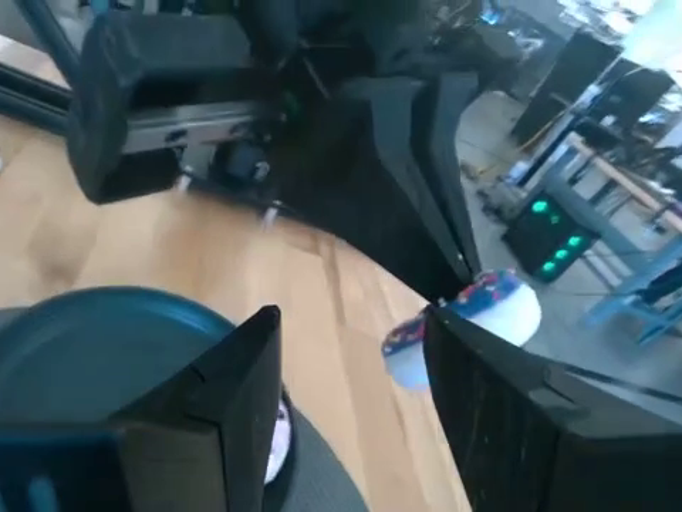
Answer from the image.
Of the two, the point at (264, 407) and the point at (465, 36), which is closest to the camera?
point at (264, 407)

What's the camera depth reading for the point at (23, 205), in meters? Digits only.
0.365

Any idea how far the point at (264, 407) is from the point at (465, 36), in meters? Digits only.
0.175

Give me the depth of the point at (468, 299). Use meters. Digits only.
0.148

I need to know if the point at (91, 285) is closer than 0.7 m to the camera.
Yes

